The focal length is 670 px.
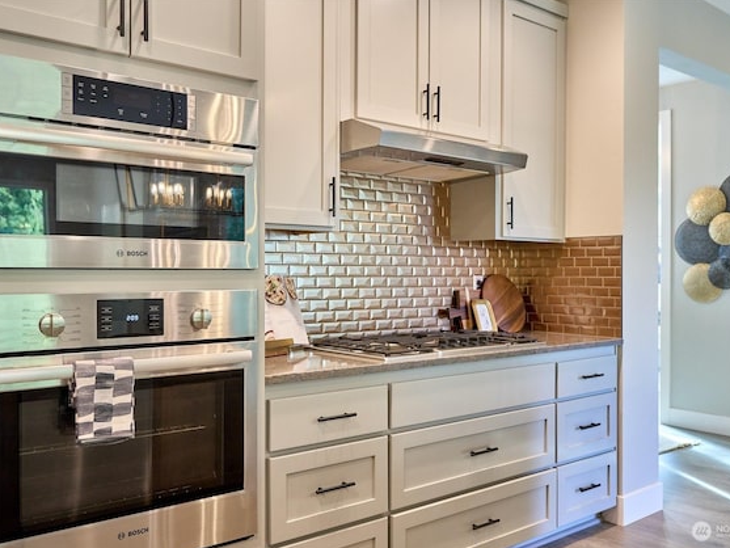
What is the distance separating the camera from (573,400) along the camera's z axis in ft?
9.76

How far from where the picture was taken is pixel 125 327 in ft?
5.51

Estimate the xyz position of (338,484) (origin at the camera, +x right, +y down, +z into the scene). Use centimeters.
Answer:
(-9, 68, 217)

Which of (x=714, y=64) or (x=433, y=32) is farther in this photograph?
(x=714, y=64)

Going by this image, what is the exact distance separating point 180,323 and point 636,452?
2483 mm

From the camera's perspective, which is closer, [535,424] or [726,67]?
[535,424]

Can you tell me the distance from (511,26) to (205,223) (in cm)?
204

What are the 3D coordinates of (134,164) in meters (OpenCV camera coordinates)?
(-0.59, -0.28, 1.70)

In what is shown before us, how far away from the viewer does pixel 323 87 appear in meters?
2.51

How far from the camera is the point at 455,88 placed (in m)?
2.94

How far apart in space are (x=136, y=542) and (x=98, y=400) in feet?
1.31

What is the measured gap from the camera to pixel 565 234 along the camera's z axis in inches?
135

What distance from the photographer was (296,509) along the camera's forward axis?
2065mm

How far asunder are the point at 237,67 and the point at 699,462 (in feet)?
12.6

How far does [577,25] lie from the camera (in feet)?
11.1

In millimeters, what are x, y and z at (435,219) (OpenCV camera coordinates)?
(355, -272, 3336)

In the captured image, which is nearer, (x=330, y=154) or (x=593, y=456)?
(x=330, y=154)

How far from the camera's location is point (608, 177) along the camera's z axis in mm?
3242

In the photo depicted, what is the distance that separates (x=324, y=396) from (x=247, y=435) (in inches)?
12.4

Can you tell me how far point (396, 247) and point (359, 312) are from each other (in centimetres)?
38

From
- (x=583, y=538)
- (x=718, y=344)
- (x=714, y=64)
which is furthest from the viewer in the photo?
(x=718, y=344)

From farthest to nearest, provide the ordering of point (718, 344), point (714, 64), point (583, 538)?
point (718, 344)
point (714, 64)
point (583, 538)

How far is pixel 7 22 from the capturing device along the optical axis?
5.05 feet
